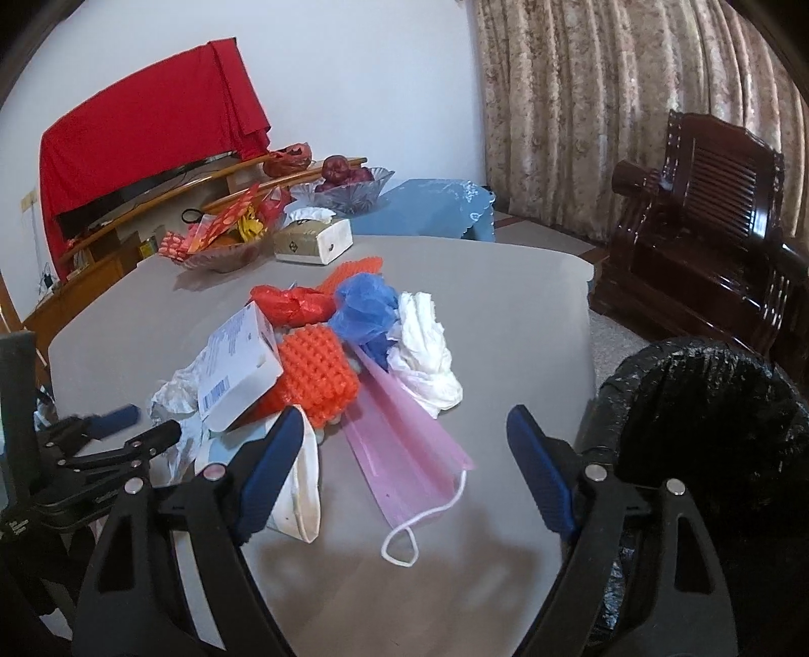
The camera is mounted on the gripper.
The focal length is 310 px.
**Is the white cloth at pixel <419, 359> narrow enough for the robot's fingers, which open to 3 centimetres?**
no

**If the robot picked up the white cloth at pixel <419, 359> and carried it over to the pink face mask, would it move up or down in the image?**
down

